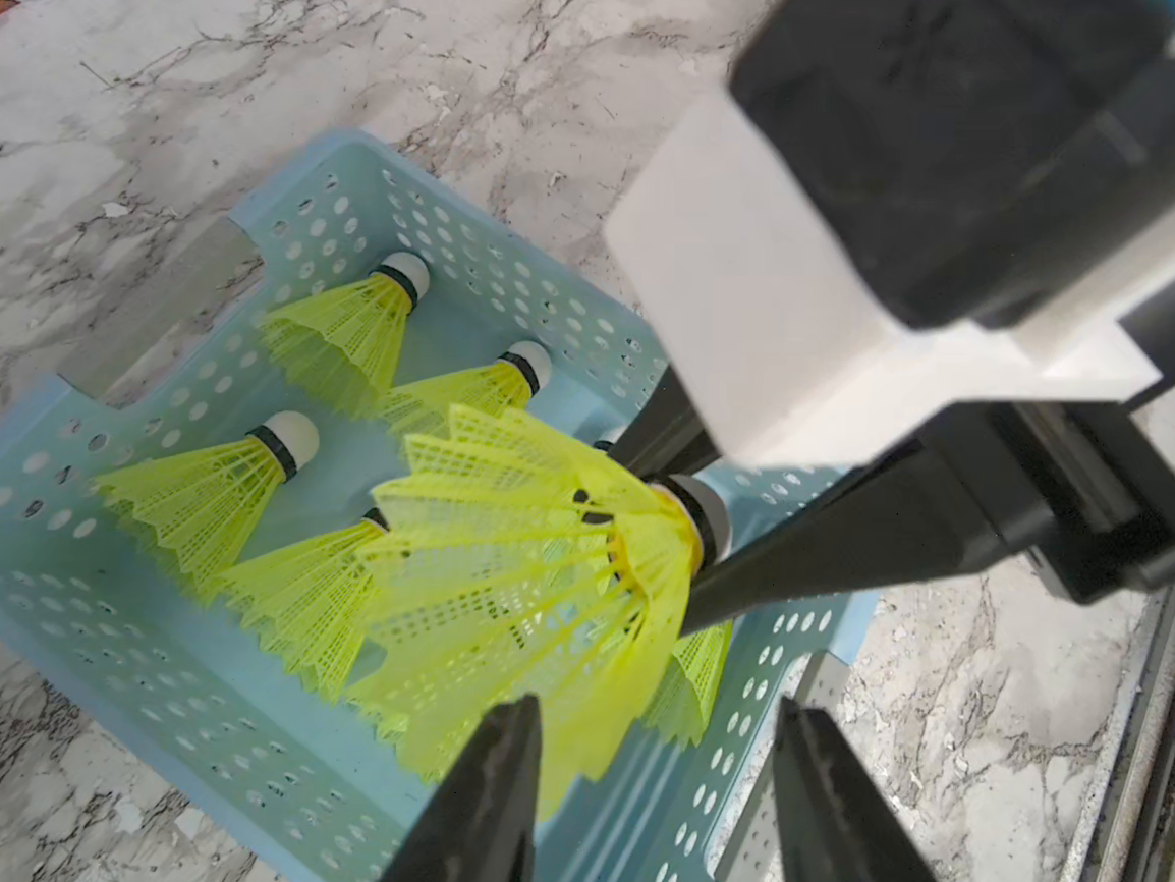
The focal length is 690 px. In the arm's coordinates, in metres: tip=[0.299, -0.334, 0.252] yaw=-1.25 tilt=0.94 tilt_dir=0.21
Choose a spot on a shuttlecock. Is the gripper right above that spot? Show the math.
Shuttlecock: at (189, 500)
Spot straight below the gripper: (569, 716)
Error right in the image ≈ -0.160 m
Error up in the image ≈ 0.074 m
Image right, in the arm's axes = (cos(yaw), sin(yaw)) = (cos(-1.25), sin(-1.25)) = (0.315, -0.949)
Image up, in the arm's axes = (-sin(yaw), cos(yaw)) = (0.949, 0.315)
Move = error right × image right + error up × image up = -0.160 × (0.315, -0.949) + 0.074 × (0.949, 0.315) = (0.020, 0.175) m
New position = tip + move = (0.299, -0.334) + (0.020, 0.175) = (0.319, -0.159) m
Distance to move = √(0.020² + 0.175²) = 0.176 m
Lined up (within 0.02 m)? 0.176 ≥ 0.02, so no
